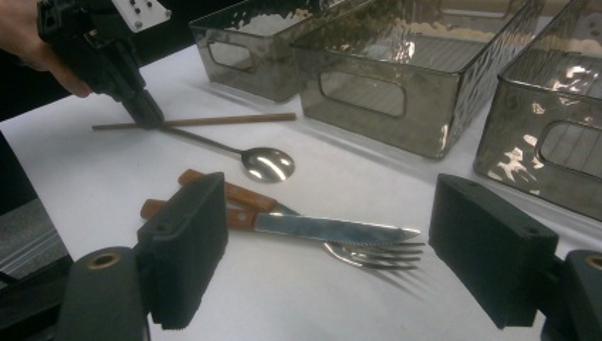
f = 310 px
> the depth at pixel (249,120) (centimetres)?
about 33.8 centimetres
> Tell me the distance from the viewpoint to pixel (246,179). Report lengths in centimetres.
about 26.7 centimetres
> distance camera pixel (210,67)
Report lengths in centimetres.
about 41.0 centimetres
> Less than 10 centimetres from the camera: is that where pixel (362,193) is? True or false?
false
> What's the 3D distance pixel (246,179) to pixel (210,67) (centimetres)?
about 21.7 centimetres
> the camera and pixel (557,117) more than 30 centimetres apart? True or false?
false
